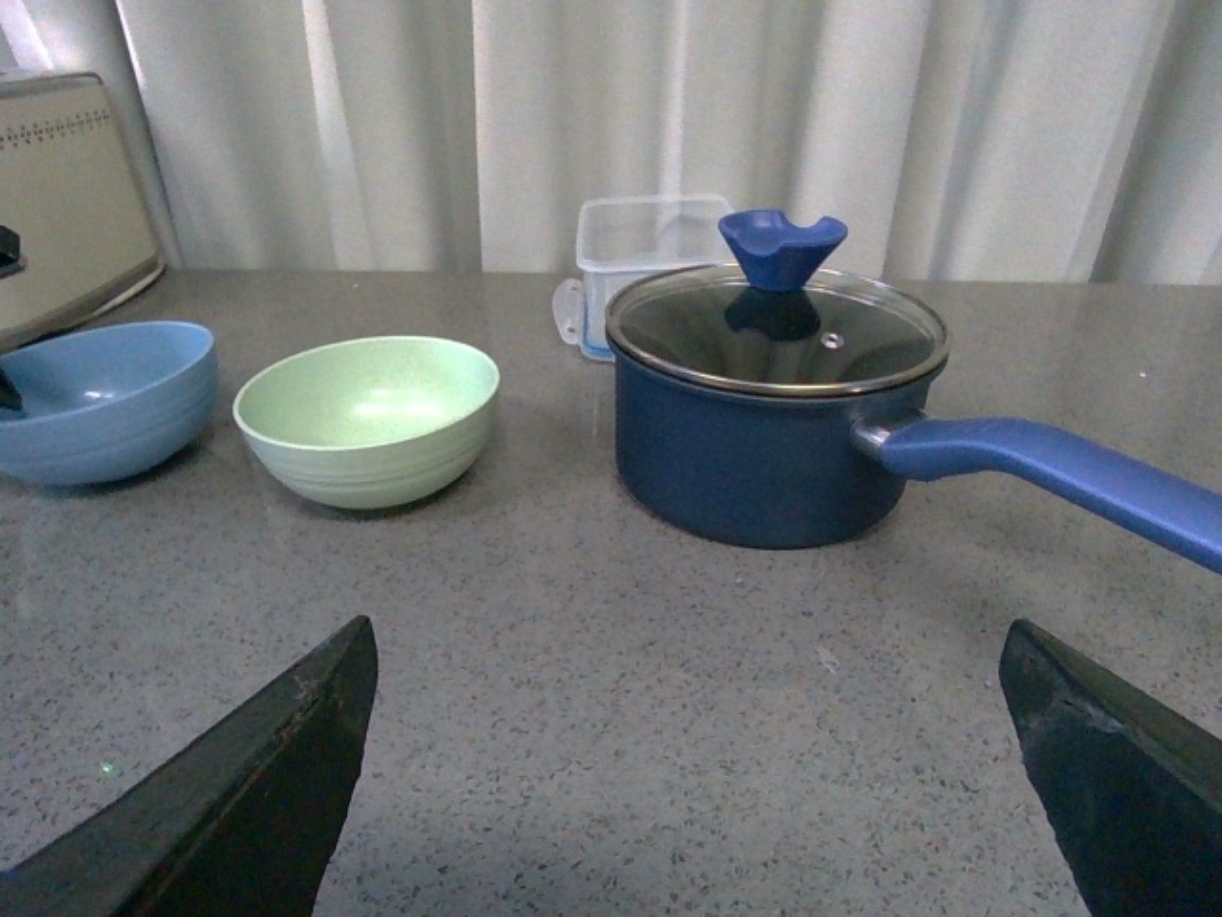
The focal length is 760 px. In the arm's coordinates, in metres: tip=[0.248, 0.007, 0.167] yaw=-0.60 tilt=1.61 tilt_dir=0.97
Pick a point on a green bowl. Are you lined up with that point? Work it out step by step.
Green bowl: at (367, 423)
Where the gripper would land if lowered straight down: below the picture
Gap right in the picture: about -0.157 m
Gap up in the picture: about 0.335 m
Picture right, in the arm's axes = (cos(yaw), sin(yaw)) = (cos(-0.60), sin(-0.60)) = (0.825, -0.565)
Picture up, in the arm's axes = (-sin(yaw), cos(yaw)) = (0.565, 0.825)
Move = gap right * picture right + gap up * picture up = -0.157 * (0.825, -0.565) + 0.335 * (0.565, 0.825) = (0.060, 0.365) m
Goal = tip + move = (0.248, 0.007) + (0.060, 0.365) = (0.308, 0.372) m
Length of the move = sqrt(0.060^2 + 0.365^2) = 0.370 m
Lined up (within 0.02 m)? 0.370 >= 0.02, so no
